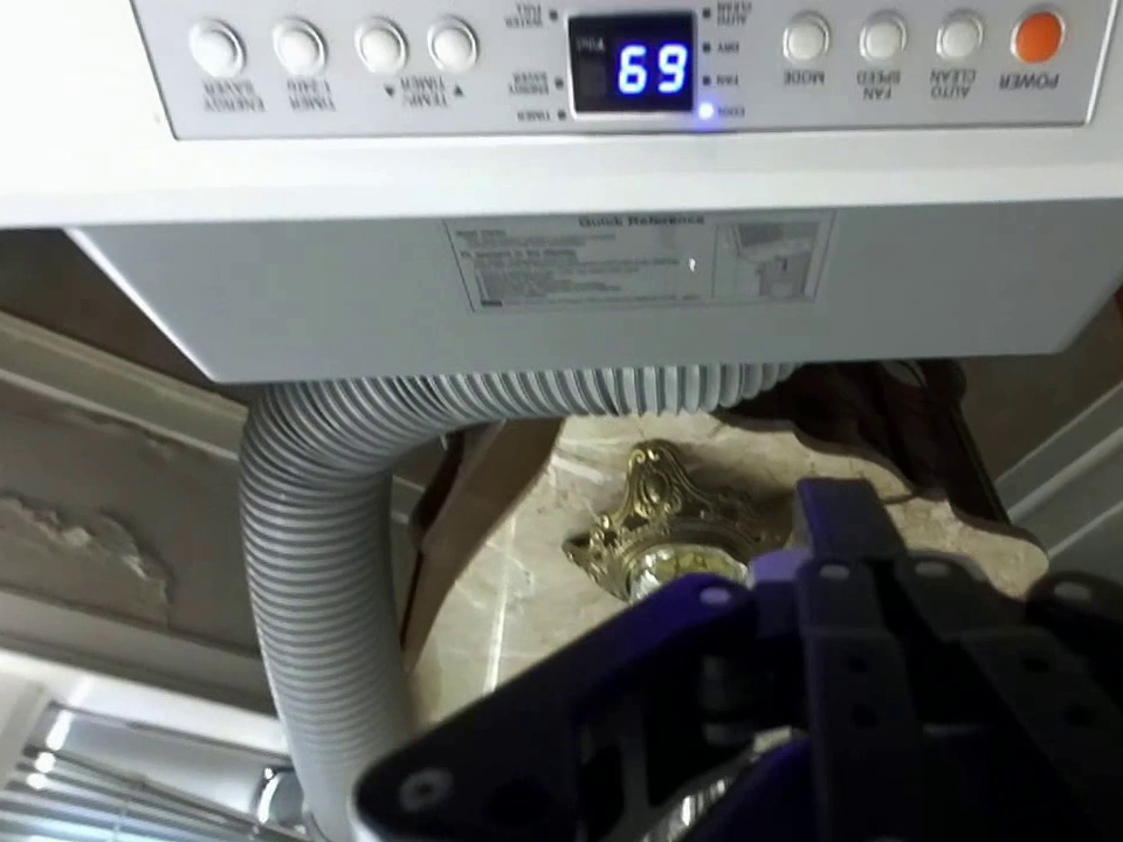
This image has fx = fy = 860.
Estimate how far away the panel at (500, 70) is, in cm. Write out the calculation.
True span: about 30.9 cm
Edges: (152, 70), (1101, 70)
Apparent span = 1101 - 152 = 949 px
Distance = focal length * true span / apparent span = 860 * 30.9 / 949 = 28.0 cm
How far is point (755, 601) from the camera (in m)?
0.13
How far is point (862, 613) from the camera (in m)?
0.12
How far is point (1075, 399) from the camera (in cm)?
157.2
